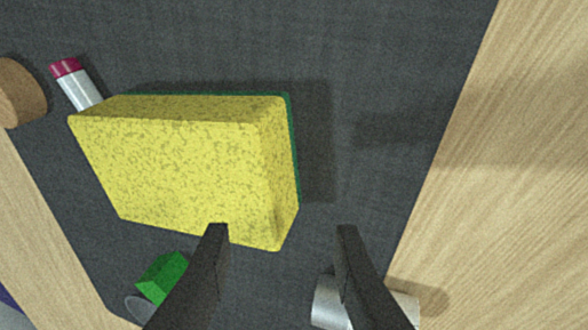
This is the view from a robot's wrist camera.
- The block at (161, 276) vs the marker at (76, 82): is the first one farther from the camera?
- Yep
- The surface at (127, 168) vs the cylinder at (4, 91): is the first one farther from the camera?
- Nope
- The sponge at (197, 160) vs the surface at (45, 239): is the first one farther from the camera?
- Nope
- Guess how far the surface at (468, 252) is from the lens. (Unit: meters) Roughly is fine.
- About 0.16 m
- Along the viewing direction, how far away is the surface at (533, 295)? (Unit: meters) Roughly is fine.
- About 0.16 m
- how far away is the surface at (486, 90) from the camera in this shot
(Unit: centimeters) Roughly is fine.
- About 12 cm
